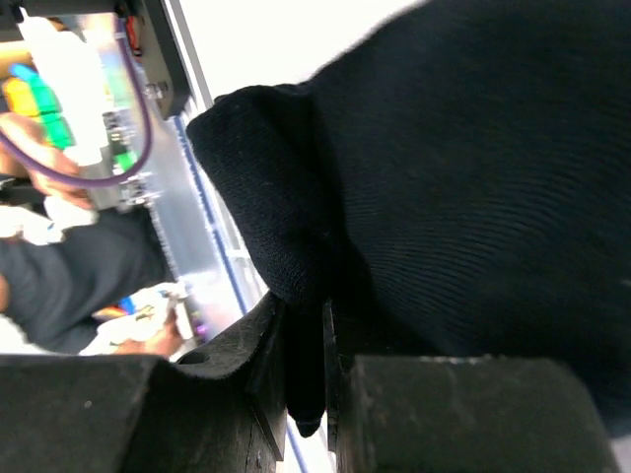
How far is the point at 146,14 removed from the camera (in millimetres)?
230

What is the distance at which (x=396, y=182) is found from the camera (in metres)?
0.090

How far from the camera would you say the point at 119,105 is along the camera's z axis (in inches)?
22.87

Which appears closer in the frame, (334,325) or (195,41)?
(334,325)

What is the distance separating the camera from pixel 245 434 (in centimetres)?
6.6

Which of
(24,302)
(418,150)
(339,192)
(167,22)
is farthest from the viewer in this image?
(24,302)

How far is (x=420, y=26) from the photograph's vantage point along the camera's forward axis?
0.071 meters

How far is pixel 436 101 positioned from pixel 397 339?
0.055m

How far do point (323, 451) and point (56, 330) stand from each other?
3.309 feet

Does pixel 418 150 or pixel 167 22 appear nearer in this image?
pixel 418 150

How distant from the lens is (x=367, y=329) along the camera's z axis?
0.298 ft

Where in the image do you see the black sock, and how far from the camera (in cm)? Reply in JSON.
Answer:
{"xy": [473, 178], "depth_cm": 7.2}

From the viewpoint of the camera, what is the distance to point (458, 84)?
6.8 centimetres

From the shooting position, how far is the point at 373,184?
97mm

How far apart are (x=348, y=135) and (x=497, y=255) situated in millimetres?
48

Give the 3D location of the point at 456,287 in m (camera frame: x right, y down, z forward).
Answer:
(0.027, 0.011, 0.079)

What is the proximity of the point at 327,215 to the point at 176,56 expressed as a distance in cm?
18.2

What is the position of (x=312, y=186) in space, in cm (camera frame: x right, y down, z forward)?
(-0.3, -1.4, 11.2)
